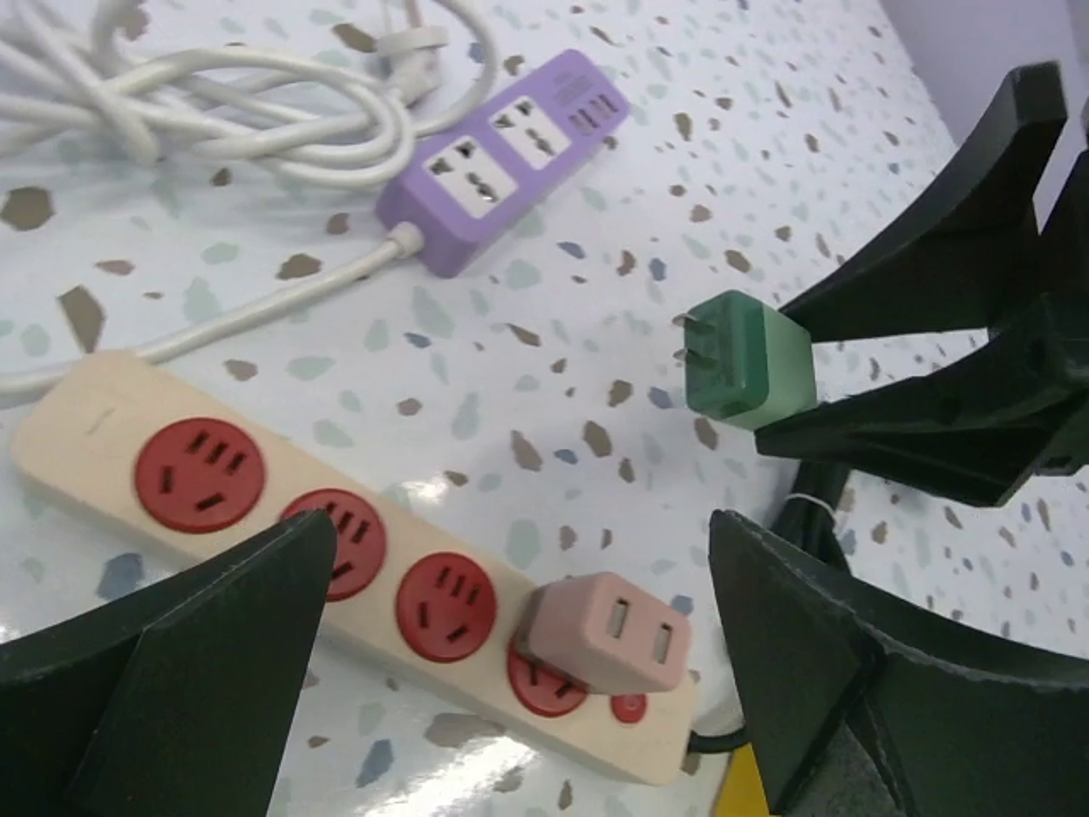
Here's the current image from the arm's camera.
Prompt: Assuming the axes x right, y down, z forward, what is the location of the green plug in mm relative to the camera?
Response: (66, -12, 224)

Prompt: What is the camera-relative position of the purple power strip, in mm, with the axes x right, y down, z forward?
Response: (15, -163, 350)

